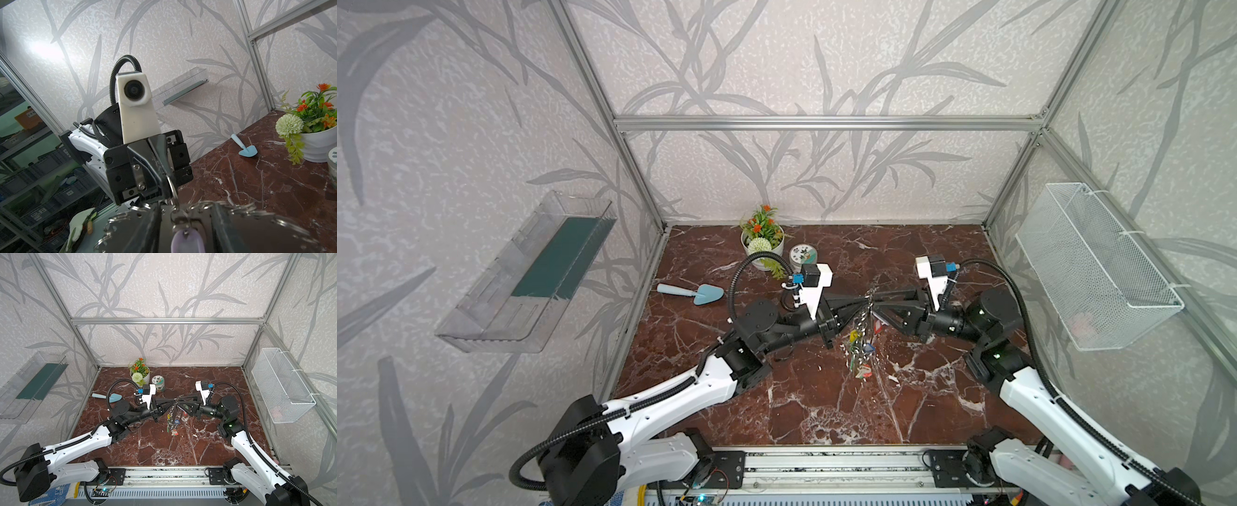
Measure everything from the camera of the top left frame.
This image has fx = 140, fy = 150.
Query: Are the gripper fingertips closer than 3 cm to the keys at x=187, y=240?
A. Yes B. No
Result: A. Yes
